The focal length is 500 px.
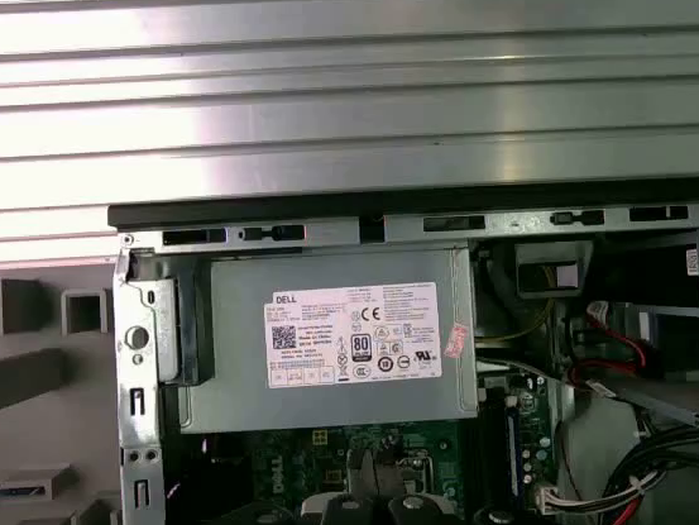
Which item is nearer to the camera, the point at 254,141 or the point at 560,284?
the point at 560,284

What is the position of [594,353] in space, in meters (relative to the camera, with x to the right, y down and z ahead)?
(0.173, 0.064, 0.352)

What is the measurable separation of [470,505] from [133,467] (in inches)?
9.91

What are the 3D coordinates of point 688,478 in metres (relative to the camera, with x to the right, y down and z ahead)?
(0.262, 0.167, 0.383)

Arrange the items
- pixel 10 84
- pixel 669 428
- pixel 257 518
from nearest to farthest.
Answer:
pixel 257 518 → pixel 669 428 → pixel 10 84

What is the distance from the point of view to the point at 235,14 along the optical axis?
0.389m

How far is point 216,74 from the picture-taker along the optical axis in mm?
386

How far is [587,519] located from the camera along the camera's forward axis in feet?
1.115

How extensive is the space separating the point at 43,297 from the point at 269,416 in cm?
24.7

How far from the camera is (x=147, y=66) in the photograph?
38.4 centimetres

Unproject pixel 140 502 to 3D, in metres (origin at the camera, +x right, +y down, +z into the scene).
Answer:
(-0.086, 0.099, 0.202)

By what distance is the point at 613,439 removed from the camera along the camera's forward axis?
37.5 centimetres

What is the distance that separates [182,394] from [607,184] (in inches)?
8.19

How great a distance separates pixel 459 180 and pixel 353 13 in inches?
6.09

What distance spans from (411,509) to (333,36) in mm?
366

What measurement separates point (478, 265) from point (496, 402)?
0.101 meters

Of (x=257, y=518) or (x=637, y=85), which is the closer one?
(x=257, y=518)

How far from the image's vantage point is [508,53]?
39.6cm

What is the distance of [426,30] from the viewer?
0.394 metres

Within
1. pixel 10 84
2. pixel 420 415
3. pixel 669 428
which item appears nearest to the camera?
pixel 420 415

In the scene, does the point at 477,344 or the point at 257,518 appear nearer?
the point at 257,518

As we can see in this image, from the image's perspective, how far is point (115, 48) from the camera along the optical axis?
38.5 cm

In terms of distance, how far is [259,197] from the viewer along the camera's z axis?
0.213 meters
